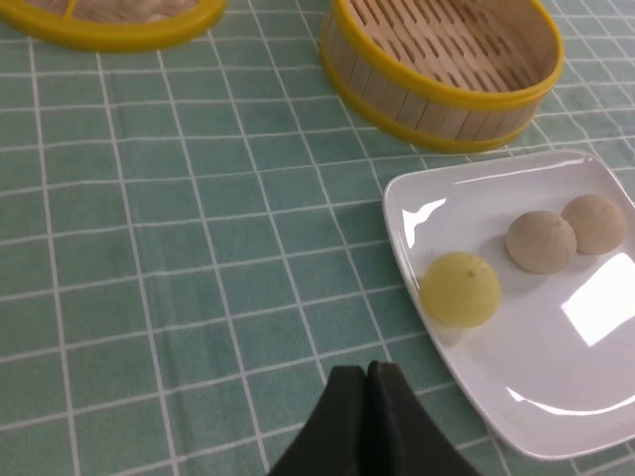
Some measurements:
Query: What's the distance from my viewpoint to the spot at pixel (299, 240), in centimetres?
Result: Roughly 43.5 centimetres
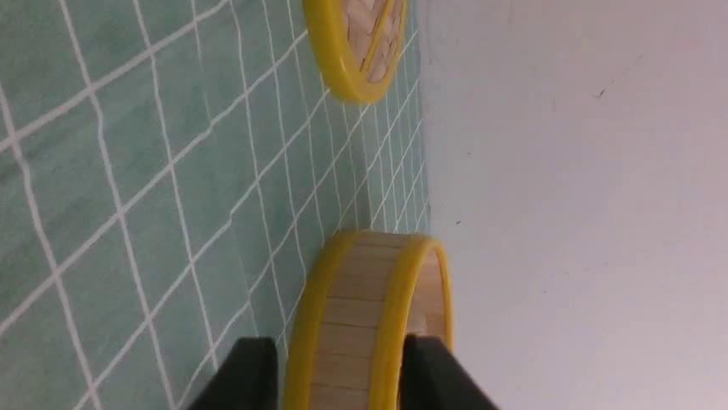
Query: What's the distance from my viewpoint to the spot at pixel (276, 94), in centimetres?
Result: Roughly 40.7 centimetres
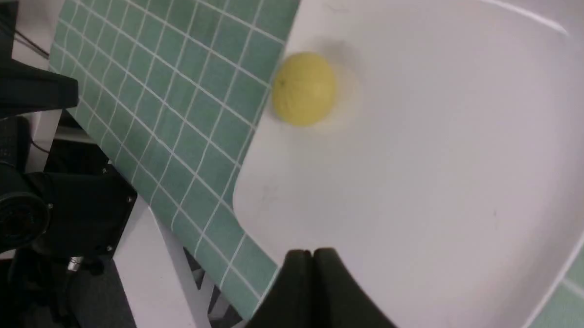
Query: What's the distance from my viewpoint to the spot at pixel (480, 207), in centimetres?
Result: Roughly 27.5 centimetres
